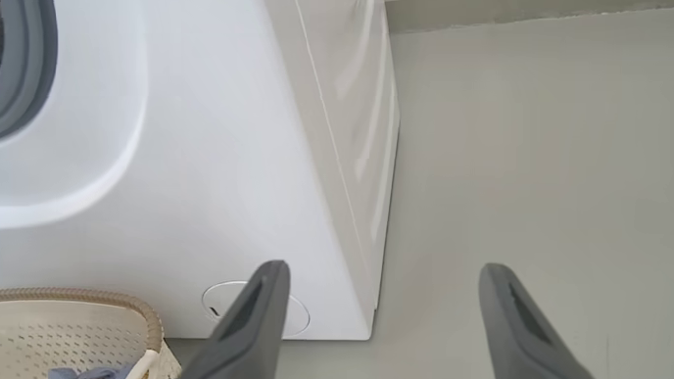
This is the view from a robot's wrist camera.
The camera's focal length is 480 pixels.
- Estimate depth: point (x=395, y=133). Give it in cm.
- About 71.4 cm.
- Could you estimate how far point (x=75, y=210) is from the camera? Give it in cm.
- About 41.0 cm.
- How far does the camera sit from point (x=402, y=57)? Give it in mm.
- About 953 mm.
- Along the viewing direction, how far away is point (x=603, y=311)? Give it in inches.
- About 18.7 in.
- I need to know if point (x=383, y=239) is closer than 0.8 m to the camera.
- Yep.
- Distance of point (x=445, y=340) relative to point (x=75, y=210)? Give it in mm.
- About 361 mm.
